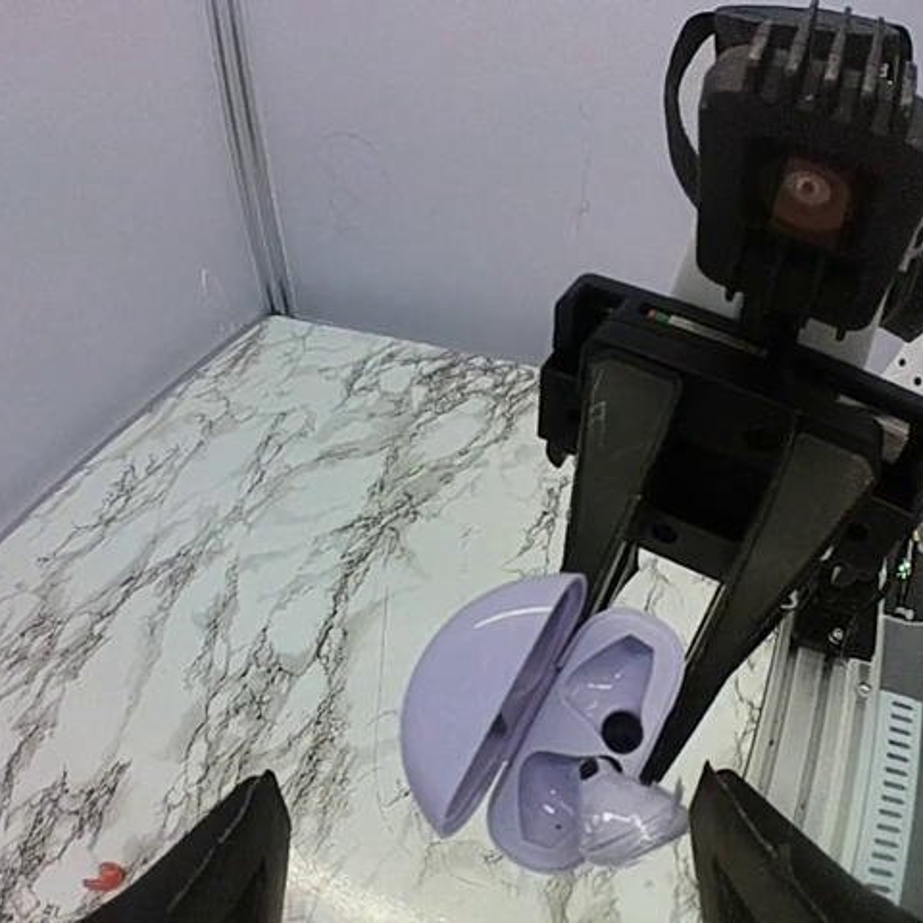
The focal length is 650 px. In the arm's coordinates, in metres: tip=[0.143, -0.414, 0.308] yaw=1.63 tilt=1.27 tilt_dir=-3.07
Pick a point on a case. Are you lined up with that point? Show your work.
Case: pixel (510, 712)
Going straight down, the gripper lands at: (489, 812)
Error right in the image ~ 0.004 m
Error up in the image ~ 0.013 m
Image right, in the arm's axes = (cos(yaw), sin(yaw)) = (cos(1.63), sin(1.63)) = (-0.059, 0.998)
Image up, in the arm's axes = (-sin(yaw), cos(yaw)) = (-0.998, -0.059)
Move = error right * image right + error up * image up = 0.004 * (-0.059, 0.998) + 0.013 * (-0.998, -0.059) = (-0.013, 0.003) m
Target = tip + move = (0.143, -0.414) + (-0.013, 0.003) = (0.130, -0.411) m
Distance to move = sqrt((-0.013)**2 + 0.003**2) = 0.013 m
Lined up (within 0.02 m)? 0.013 < 0.02, so yes
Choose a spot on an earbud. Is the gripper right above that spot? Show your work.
Earbud: pixel (635, 818)
Going straight down, the gripper lands at: (489, 812)
Error right in the image ~ 0.022 m
Error up in the image ~ -0.005 m
Image right, in the arm's axes = (cos(yaw), sin(yaw)) = (cos(1.63), sin(1.63)) = (-0.059, 0.998)
Image up, in the arm's axes = (-sin(yaw), cos(yaw)) = (-0.998, -0.059)
Move = error right * image right + error up * image up = 0.022 * (-0.059, 0.998) + (-0.005) * (-0.998, -0.059) = (0.004, 0.022) m
Target = tip + move = (0.143, -0.414) + (0.004, 0.022) = (0.147, -0.392) m
Distance to move = sqrt(0.004**2 + 0.022**2) = 0.022 m
Lined up (within 0.02 m)? 0.022 >= 0.02, so no
